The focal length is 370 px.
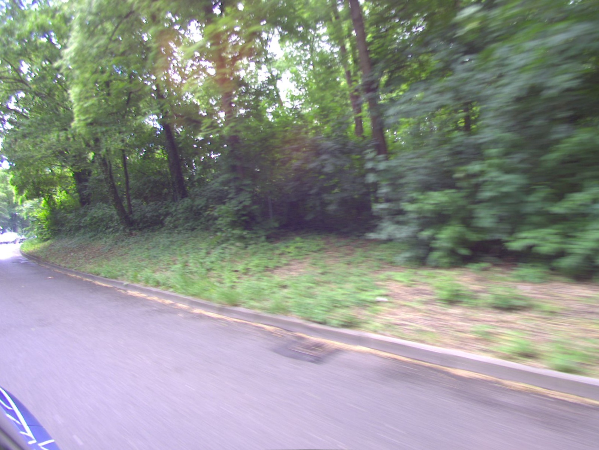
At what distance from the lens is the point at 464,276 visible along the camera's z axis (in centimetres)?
573

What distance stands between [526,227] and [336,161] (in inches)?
264

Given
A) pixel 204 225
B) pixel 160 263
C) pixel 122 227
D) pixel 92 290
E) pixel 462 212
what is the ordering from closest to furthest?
pixel 462 212 < pixel 92 290 < pixel 160 263 < pixel 204 225 < pixel 122 227

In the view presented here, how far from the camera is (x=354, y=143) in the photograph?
1050 cm

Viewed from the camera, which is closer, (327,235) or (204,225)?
(327,235)

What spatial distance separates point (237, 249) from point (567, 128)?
26.0 feet

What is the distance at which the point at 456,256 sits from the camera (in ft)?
21.3

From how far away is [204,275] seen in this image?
8900 mm

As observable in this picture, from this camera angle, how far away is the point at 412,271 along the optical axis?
256 inches

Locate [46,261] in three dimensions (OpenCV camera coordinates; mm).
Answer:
(-11126, 1541, 16831)

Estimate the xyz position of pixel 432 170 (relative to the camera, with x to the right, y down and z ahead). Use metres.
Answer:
(2.37, -0.93, 6.58)

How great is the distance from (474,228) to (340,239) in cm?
473

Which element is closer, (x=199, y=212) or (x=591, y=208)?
(x=591, y=208)

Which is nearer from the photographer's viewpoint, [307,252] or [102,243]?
[307,252]

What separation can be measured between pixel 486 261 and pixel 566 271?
1178mm

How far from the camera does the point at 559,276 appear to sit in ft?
17.0

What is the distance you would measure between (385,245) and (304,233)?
11.9 ft

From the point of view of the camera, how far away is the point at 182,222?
51.2ft

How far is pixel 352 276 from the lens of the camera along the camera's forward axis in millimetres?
7189

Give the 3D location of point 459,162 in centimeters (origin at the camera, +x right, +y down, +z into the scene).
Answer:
(315, -119, 720)

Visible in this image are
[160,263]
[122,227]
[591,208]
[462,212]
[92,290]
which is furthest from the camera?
[122,227]

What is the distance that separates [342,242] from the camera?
403 inches

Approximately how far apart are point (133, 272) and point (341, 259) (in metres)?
5.56
